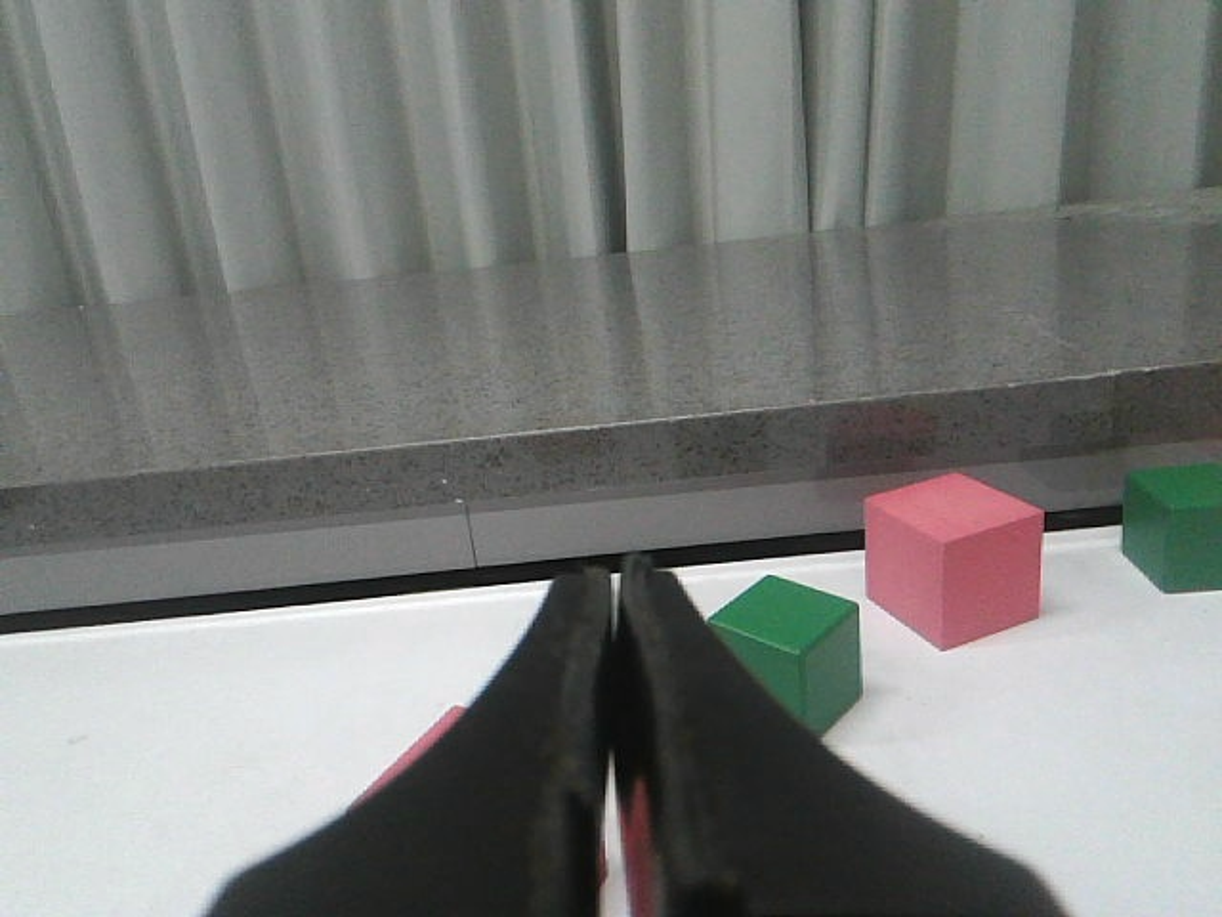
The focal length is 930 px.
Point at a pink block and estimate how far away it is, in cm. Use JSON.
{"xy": [951, 543], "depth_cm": 44.7}
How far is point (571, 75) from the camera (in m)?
1.094
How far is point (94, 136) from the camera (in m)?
1.100
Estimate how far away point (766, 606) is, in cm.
42.9
